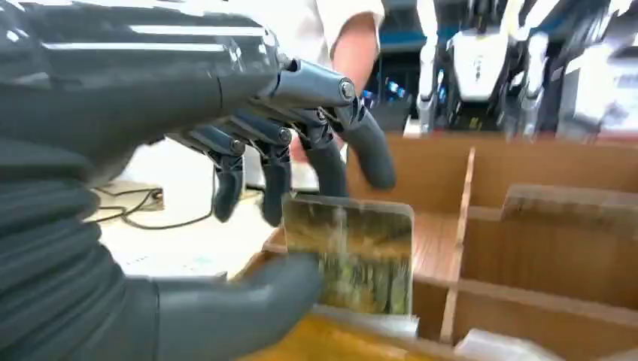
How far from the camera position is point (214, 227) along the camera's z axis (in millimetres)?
470

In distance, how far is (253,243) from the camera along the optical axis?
0.412 meters

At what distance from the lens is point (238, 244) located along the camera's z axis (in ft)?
1.338
